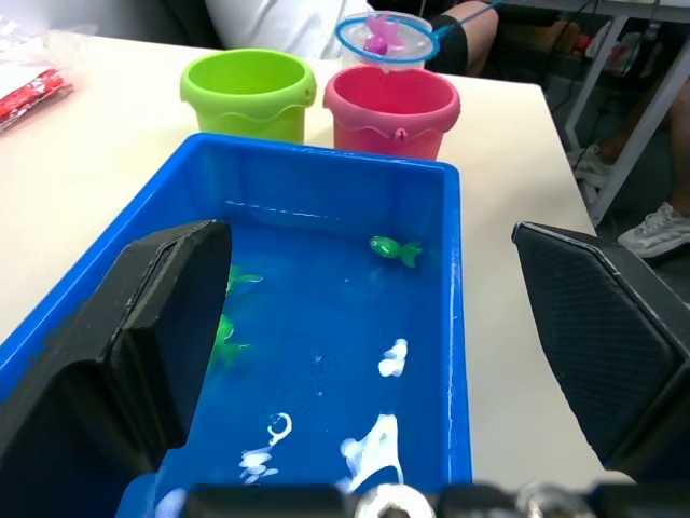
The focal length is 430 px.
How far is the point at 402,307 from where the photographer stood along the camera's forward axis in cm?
28.5

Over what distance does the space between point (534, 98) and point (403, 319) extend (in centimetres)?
46.9

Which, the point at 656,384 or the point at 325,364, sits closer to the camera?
the point at 656,384

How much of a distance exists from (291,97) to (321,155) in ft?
0.23

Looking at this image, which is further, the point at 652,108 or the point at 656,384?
the point at 652,108

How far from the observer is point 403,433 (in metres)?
0.22

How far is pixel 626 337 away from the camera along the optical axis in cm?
6.3

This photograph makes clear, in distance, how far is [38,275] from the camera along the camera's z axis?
0.986ft

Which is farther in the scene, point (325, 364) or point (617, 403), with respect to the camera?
point (325, 364)

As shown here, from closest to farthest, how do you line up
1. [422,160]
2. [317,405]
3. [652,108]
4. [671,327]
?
[671,327] → [317,405] → [422,160] → [652,108]

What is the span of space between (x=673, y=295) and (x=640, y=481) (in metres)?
0.03

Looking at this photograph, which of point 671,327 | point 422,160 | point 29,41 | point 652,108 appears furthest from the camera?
point 652,108

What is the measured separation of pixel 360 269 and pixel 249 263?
0.08 metres

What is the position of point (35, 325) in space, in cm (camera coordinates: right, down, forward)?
(-13.8, 3.1, 19.0)

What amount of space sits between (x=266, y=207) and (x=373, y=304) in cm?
11.8

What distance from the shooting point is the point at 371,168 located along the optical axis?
307 mm

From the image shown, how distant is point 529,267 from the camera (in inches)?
3.63

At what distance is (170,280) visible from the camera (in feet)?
0.21

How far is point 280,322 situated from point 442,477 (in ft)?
0.47

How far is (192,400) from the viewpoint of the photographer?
73 mm

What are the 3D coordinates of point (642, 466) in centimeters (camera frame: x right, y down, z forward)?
(4.5, 3.2, 6.3)

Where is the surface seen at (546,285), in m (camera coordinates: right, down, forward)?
(0.041, 0.006, 0.085)

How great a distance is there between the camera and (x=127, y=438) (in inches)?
2.47
